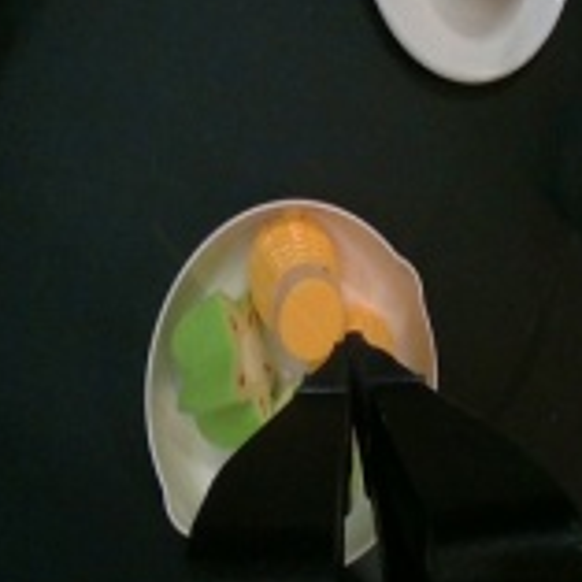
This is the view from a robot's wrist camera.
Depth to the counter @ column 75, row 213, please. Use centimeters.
Approx. 24.6 centimeters

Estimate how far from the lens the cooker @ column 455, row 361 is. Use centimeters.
Not in frame

